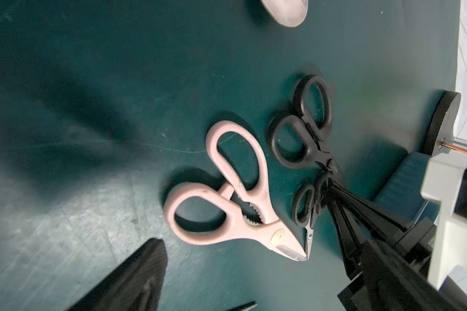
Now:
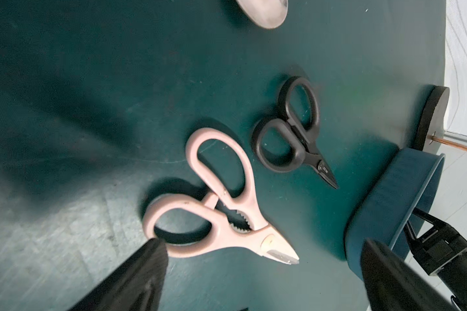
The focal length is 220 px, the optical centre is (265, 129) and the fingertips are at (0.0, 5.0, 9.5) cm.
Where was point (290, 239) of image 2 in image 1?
[298, 235]
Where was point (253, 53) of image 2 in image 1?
[273, 50]
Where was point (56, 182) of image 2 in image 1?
[88, 164]
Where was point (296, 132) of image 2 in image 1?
[309, 130]
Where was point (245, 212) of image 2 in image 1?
[258, 205]
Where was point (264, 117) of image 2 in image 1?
[280, 113]
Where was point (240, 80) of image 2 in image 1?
[259, 77]
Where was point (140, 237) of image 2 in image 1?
[160, 223]
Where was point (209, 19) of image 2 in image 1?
[233, 16]
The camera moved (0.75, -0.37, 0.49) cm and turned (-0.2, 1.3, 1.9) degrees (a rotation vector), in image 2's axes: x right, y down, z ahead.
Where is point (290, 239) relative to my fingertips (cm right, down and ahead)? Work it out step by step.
Match in image 1: (298, 235)
Lens distortion: small
Corrected for the turn = (298, 235) rotated by (0.2, -1.3, -1.9) degrees = (296, 233)
Parallax in x = 296 - 290 = 6 px, too small to triangulate
Estimated depth ≈ 23.7 cm
Right of the camera ≈ 2.7 cm
Down from the camera ≈ 11.1 cm
Offset = (right, down, depth) - fingertips = (2.7, 11.1, 23.7) - (0.0, 5.0, 9.5) = (2.7, 6.1, 14.2) cm
Between the fingers? no
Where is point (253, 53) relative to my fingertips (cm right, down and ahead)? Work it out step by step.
Match in image 1: (273, 50)
Lens distortion: small
Corrected for the turn = (273, 50) rotated by (0.2, -1.3, -1.9) degrees = (265, 49)
Parallax in x = 265 - 253 = 12 px
Pixels from centre = 265 - 265 = 0 px
Depth = (focal length * move right - pixels from centre * move ahead) / parallax = (220 * 0.75 - 0 * 0.49) / 12 = (165 - 0) / 12 = 165 / 12 = 13.8 cm
Right of the camera ≈ -0.7 cm
Down from the camera ≈ -4.5 cm
Offset = (right, down, depth) - fingertips = (-0.7, -4.5, 13.8) - (0.0, 5.0, 9.5) = (-0.7, -9.5, 4.3) cm
Between the fingers? no
